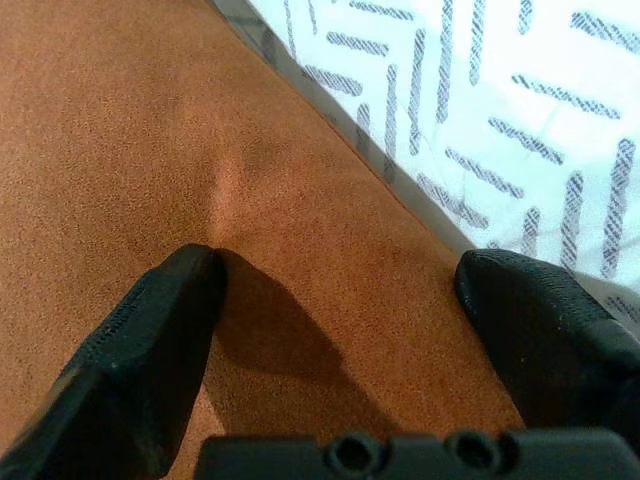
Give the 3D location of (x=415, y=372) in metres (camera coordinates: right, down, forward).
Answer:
(0.021, 0.031, 0.090)

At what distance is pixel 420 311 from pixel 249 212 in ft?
0.165

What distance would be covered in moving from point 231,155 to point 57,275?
0.182 feet

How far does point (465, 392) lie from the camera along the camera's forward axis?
87 mm

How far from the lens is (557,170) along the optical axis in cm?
10.1

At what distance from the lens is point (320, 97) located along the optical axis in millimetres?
145

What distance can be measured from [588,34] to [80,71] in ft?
0.449

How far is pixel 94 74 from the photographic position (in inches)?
4.75

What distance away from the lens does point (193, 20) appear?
5.21 inches

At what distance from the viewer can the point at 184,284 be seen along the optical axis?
0.252 feet

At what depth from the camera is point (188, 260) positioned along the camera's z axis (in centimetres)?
9.0

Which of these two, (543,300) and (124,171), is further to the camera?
(124,171)

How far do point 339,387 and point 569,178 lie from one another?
0.247 feet

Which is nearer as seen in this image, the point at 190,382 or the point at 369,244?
the point at 190,382

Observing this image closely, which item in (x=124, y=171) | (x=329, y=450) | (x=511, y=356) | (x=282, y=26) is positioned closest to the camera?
(x=329, y=450)

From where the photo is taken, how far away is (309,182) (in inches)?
4.33

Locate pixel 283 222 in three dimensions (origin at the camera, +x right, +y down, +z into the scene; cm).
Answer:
(-1.0, -0.3, 10.6)

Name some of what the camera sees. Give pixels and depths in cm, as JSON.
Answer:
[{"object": "cushion", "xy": [201, 150], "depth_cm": 11.2}]
